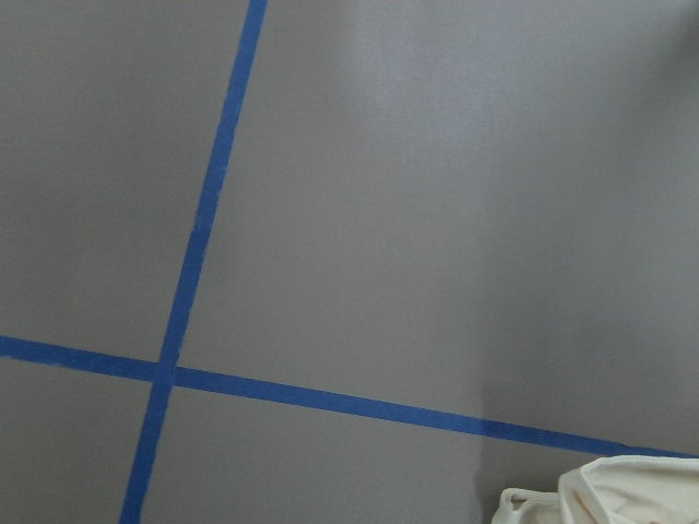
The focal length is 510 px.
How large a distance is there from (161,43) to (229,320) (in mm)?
157

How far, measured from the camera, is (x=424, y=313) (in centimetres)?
30.7

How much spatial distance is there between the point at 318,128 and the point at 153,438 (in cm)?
19.1

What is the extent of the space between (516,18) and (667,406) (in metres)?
0.293

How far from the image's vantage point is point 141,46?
27.5 centimetres

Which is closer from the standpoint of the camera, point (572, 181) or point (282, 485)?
point (282, 485)

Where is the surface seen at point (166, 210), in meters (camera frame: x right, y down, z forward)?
(-0.097, -0.029, 0.269)

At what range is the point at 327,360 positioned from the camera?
0.285 meters

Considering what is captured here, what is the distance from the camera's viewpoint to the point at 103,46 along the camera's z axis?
10.60 inches

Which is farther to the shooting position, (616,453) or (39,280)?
(616,453)

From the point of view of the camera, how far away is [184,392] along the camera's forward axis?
0.260 m

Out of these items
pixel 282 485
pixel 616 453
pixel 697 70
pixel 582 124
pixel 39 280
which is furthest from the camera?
pixel 697 70

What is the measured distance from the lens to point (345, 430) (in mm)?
283

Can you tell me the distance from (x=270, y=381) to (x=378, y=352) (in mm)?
64

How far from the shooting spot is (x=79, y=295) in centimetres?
25.1

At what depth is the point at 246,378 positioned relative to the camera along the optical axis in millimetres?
270

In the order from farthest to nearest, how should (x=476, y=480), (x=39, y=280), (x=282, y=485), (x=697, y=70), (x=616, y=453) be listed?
(x=697, y=70) > (x=616, y=453) > (x=476, y=480) > (x=282, y=485) > (x=39, y=280)

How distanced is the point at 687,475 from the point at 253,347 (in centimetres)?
29.7

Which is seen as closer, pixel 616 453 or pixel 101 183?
pixel 101 183

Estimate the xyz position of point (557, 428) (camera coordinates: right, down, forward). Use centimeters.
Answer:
(13.3, 10.5, 32.5)

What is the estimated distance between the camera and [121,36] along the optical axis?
0.273m

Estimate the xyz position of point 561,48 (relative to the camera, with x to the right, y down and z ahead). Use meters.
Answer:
(0.153, -0.157, 0.366)

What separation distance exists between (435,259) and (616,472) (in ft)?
0.585
